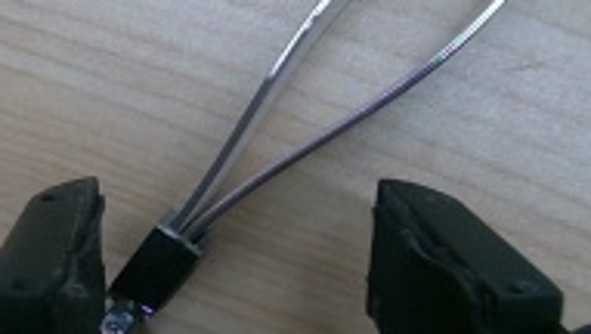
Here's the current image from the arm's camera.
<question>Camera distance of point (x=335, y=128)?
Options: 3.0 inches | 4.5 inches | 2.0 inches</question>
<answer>4.5 inches</answer>
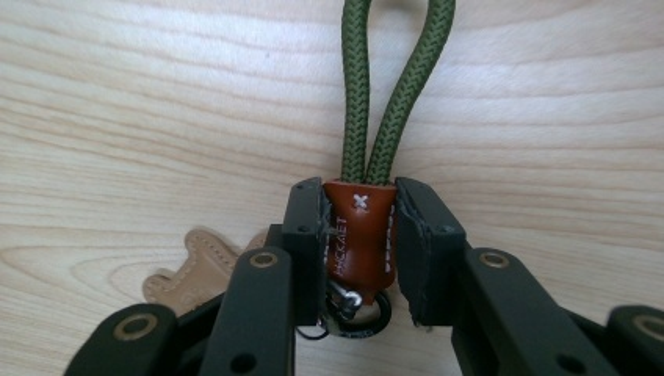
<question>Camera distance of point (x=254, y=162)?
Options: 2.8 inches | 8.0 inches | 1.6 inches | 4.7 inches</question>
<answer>4.7 inches</answer>
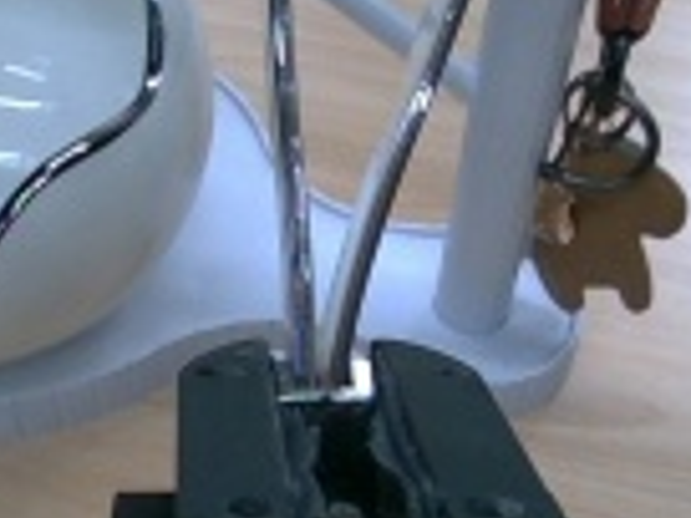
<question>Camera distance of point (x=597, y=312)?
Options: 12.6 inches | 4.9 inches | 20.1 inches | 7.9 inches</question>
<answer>12.6 inches</answer>
